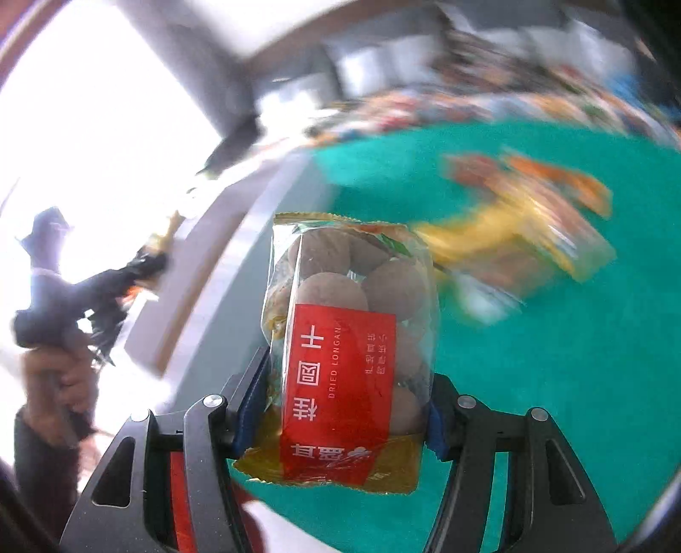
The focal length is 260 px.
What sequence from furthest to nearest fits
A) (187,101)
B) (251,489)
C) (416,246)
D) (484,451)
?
(187,101)
(251,489)
(416,246)
(484,451)

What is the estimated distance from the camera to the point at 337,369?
0.075m

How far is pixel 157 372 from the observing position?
0.436 m

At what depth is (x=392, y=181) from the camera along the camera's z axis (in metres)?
0.442

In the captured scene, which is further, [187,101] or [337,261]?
[187,101]

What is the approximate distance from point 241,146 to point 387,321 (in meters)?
1.835

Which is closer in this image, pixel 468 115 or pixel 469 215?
pixel 469 215

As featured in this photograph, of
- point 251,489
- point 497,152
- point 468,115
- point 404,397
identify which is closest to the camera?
point 404,397

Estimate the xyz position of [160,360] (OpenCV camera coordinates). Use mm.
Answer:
(-372, 165, 447)

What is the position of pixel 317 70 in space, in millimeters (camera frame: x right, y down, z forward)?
(-105, -1169, 1100)

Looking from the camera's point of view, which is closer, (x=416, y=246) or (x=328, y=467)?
(x=328, y=467)

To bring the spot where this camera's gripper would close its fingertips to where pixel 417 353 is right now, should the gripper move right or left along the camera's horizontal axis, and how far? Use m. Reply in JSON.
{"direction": "right", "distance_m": 0.025}

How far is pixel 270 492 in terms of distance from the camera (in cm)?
21.6

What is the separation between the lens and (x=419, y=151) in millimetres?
463

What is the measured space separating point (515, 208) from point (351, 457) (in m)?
0.314

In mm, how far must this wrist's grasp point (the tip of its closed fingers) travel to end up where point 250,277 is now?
234

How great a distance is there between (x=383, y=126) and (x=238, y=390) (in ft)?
3.108

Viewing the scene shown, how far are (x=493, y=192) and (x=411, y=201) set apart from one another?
0.432ft

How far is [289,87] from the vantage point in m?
1.199

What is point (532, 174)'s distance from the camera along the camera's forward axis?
27.5 cm

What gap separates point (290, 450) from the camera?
7.0cm

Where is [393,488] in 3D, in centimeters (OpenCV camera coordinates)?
(2.0, 7.2, 6.9)

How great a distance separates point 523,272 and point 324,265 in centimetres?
23.2

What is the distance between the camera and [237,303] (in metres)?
0.305

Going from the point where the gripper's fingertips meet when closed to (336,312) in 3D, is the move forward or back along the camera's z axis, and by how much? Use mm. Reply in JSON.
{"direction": "back", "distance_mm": 48}

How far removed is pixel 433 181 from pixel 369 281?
377 millimetres

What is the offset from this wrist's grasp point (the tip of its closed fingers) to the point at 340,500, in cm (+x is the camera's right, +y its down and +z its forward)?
(0.3, 17.3, 5.9)
